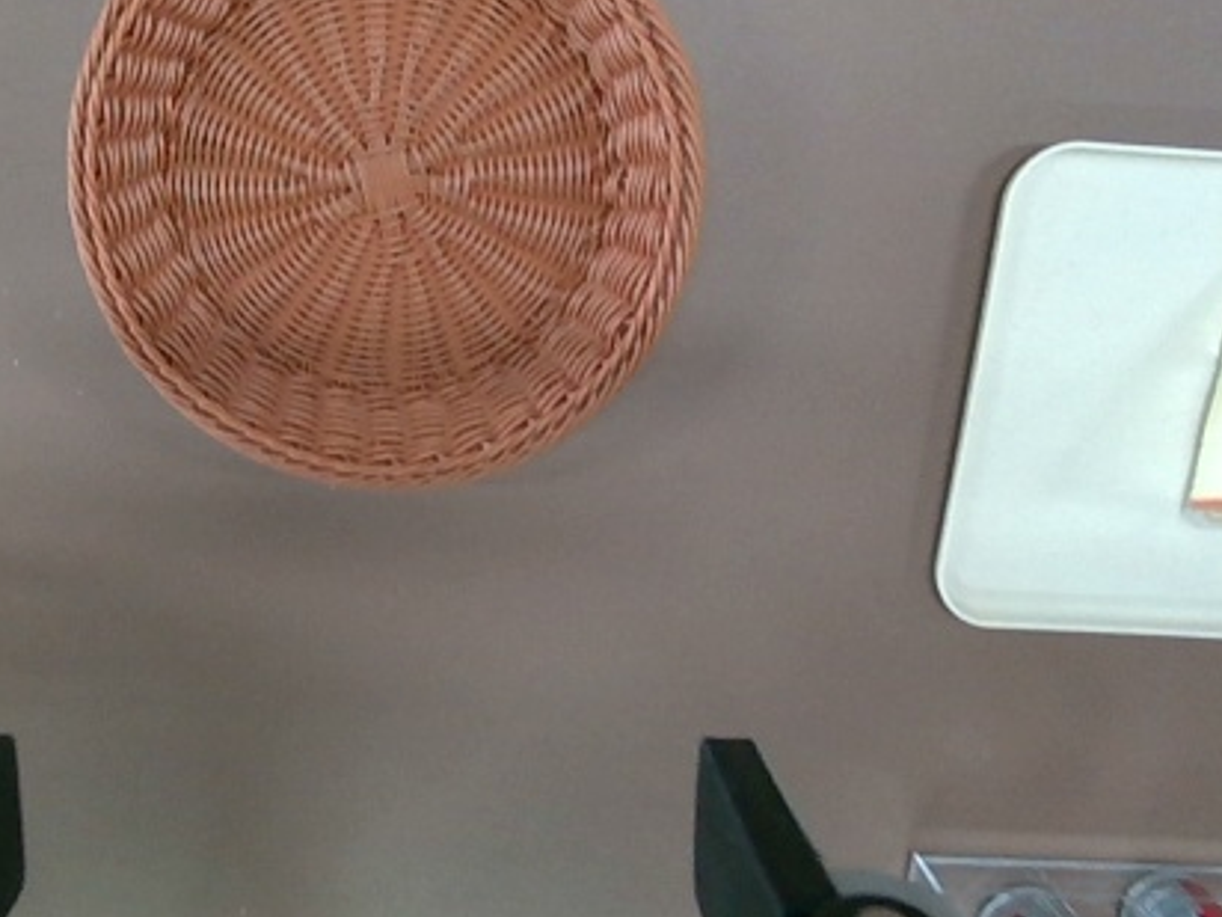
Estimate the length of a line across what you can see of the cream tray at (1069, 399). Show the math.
Actual span ≈ 26.6 cm
Edge pixels: (1162, 633), (1188, 153)
Span in the image = √((1188 - 1162)² + (633 - 153)²) = 481 px
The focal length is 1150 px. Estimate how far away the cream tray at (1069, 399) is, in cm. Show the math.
Distance = focal length × actual span / span in the image = 1150 × 26.6 / 481 = 63.6 cm
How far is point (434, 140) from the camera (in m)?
0.562
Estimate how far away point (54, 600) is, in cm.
63.9
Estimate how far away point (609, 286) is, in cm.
56.6
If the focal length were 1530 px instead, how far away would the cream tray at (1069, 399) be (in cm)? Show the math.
Distance = focal length × actual span / span in the image = 1530 × 26.6 / 481 = 84.6 cm
